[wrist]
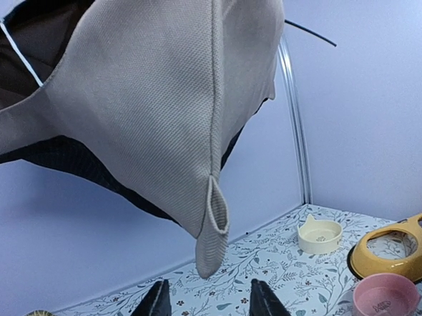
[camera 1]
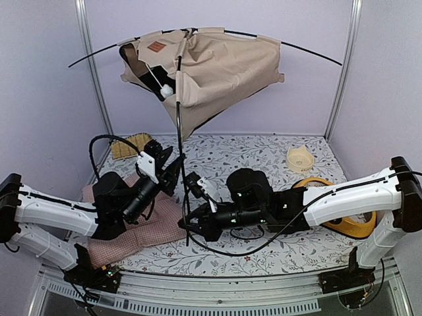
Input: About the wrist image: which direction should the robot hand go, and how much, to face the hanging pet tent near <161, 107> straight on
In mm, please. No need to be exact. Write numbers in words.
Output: Left eighteen millimetres; up seventy millimetres
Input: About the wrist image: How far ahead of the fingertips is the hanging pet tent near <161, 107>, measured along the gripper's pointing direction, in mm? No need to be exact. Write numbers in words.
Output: Twenty-four millimetres
